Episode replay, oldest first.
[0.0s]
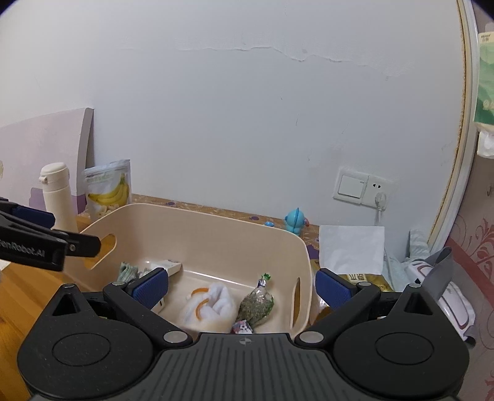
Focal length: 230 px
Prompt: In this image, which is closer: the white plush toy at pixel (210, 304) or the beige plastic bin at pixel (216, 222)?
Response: The white plush toy

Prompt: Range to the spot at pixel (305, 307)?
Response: 208 millimetres

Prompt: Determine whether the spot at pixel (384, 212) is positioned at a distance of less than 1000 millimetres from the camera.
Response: Yes

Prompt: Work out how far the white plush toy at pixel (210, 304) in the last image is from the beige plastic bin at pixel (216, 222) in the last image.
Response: 131 millimetres

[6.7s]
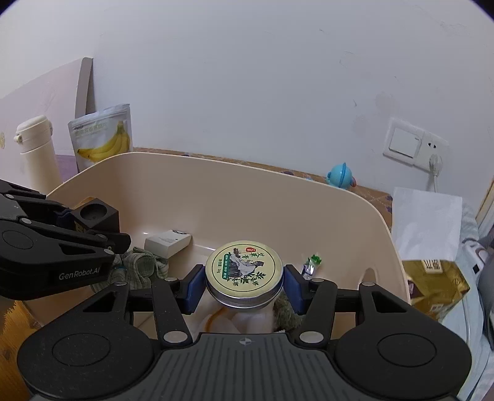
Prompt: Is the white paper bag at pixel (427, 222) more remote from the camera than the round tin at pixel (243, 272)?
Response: Yes

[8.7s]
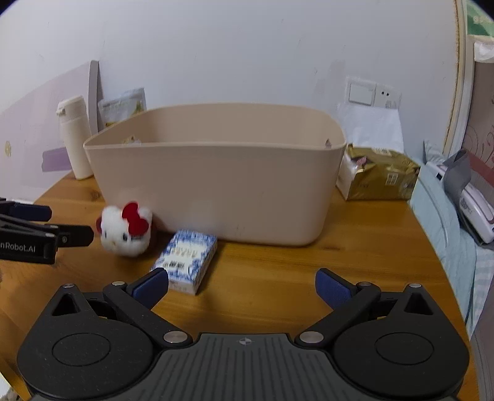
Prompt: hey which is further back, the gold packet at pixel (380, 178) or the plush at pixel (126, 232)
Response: The gold packet

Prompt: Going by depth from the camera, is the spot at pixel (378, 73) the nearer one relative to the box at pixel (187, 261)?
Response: No

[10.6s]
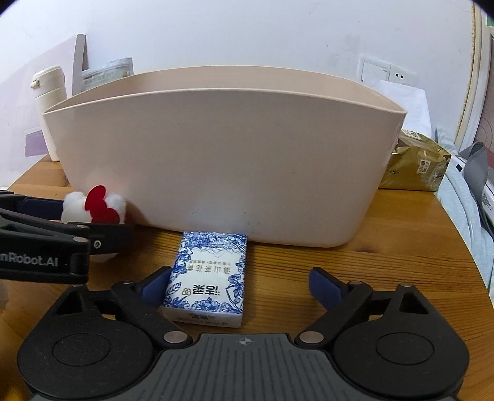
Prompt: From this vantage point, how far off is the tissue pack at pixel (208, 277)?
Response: 120 millimetres

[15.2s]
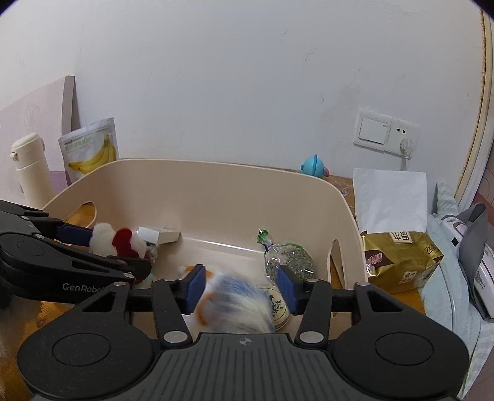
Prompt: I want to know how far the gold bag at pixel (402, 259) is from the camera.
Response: 211 millimetres

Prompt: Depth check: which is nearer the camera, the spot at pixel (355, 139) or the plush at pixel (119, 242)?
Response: The plush at pixel (119, 242)

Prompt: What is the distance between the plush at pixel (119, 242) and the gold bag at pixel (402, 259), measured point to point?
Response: 285 millimetres

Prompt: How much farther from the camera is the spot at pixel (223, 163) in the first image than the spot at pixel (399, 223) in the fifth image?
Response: 361 millimetres

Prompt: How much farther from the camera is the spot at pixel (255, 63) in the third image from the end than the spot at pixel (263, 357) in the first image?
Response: 468 millimetres

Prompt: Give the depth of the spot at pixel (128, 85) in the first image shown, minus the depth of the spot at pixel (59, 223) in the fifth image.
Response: 378 millimetres

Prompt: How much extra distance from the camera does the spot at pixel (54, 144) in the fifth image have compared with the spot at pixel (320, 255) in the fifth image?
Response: 253 millimetres

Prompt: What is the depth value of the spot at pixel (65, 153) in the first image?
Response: 580 millimetres

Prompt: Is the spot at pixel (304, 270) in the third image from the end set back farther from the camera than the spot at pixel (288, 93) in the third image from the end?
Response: No

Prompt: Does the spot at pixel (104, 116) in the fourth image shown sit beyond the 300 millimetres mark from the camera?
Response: No

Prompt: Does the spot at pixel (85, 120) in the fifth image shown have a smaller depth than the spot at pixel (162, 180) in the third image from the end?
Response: No

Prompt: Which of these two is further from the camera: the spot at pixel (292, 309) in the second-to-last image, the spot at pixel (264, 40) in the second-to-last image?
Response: The spot at pixel (264, 40) in the second-to-last image

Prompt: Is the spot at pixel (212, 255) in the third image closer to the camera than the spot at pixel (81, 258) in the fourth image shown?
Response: No

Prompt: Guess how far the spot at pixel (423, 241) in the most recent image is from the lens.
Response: 230 millimetres

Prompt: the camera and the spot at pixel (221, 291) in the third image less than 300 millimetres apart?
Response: Yes

